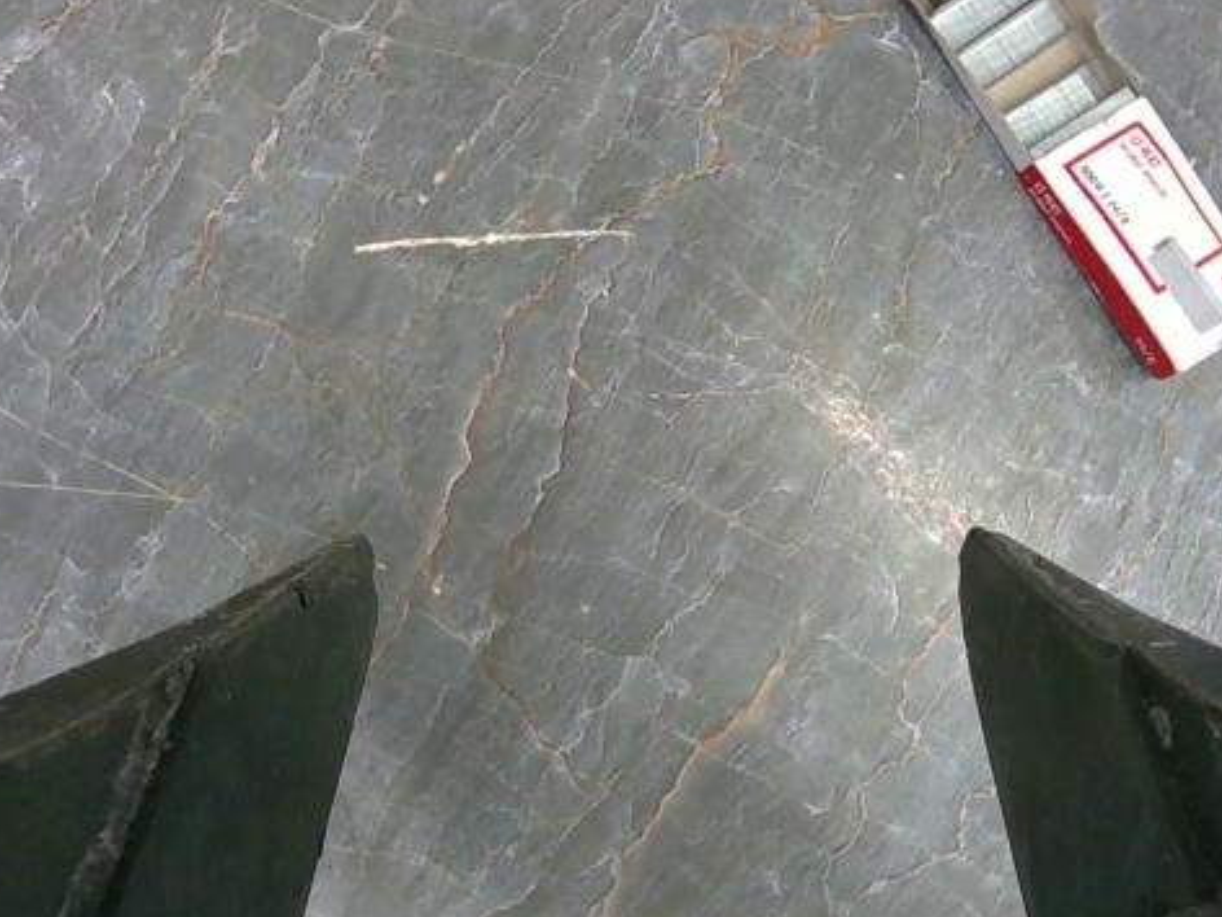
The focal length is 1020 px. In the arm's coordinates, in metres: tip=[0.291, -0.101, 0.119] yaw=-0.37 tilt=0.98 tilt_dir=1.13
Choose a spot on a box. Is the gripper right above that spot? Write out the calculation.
Box: pixel (1005, 9)
Spot straight below the gripper: (623, 556)
Error right in the picture ≈ 0.108 m
Error up in the picture ≈ 0.152 m
Picture right, in the arm's axes = (cos(yaw), sin(yaw)) = (cos(-0.37), sin(-0.37)) = (0.932, -0.362)
Picture up, in the arm's axes = (-sin(yaw), cos(yaw)) = (0.362, 0.932)
Move = error right * picture right + error up * picture up = 0.108 * (0.932, -0.362) + 0.152 * (0.362, 0.932) = (0.156, 0.103) m
Goal = tip + move = (0.291, -0.101) + (0.156, 0.103) = (0.447, 0.002) m
Distance to move = sqrt(0.156^2 + 0.103^2) = 0.187 m
Lined up (within 0.02 m)? 0.187 >= 0.02, so no
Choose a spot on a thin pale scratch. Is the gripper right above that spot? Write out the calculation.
Thin pale scratch: pixel (503, 237)
Spot straight below the gripper: (623, 556)
Error right in the picture ≈ -0.031 m
Error up in the picture ≈ 0.082 m
Picture right, in the arm's axes = (cos(yaw), sin(yaw)) = (cos(-0.37), sin(-0.37)) = (0.932, -0.362)
Picture up, in the arm's axes = (-sin(yaw), cos(yaw)) = (0.362, 0.932)
Move = error right * picture right + error up * picture up = -0.031 * (0.932, -0.362) + 0.082 * (0.362, 0.932) = (0.001, 0.088) m
Goal = tip + move = (0.291, -0.101) + (0.001, 0.088) = (0.292, -0.013) m
Distance to move = sqrt(0.001^2 + 0.088^2) = 0.088 m
Lined up (within 0.02 m)? 0.088 >= 0.02, so no
